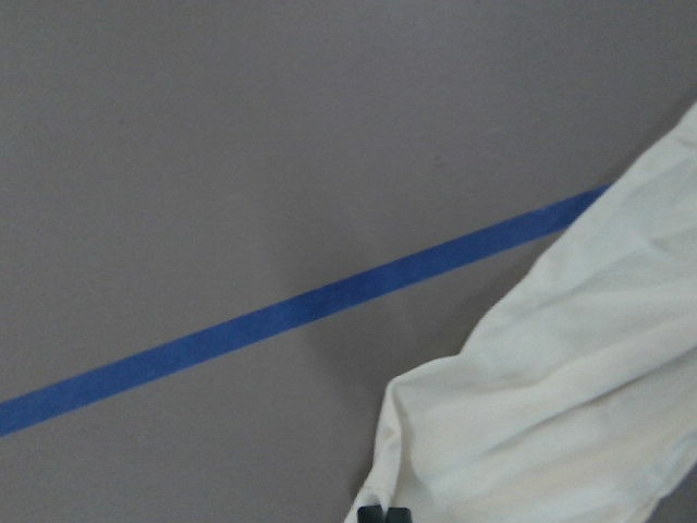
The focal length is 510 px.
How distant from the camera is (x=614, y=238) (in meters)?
0.182

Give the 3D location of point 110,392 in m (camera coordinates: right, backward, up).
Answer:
(-0.077, -0.164, -0.042)

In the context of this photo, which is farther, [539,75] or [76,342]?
[539,75]

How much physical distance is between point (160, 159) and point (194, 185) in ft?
0.046

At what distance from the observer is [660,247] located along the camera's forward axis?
0.183 metres

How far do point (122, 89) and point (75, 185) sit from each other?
0.117 ft

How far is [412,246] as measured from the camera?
0.178 metres

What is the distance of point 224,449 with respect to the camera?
168mm

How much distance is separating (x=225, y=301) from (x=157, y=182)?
0.150 ft

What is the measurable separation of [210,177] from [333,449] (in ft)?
0.331

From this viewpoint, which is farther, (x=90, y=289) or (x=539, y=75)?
(x=539, y=75)

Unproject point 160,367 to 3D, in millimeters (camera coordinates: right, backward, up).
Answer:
(-62, -167, -34)

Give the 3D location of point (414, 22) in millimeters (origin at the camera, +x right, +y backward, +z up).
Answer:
(23, -181, 86)

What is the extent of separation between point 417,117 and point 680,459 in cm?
15.2

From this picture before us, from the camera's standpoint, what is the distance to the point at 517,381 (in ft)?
0.571

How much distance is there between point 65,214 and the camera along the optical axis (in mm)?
165

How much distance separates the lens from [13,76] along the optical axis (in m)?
0.165

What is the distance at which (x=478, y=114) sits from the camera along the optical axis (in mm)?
182

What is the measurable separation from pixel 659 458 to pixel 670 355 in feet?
0.120

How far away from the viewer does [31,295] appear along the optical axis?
0.163 metres
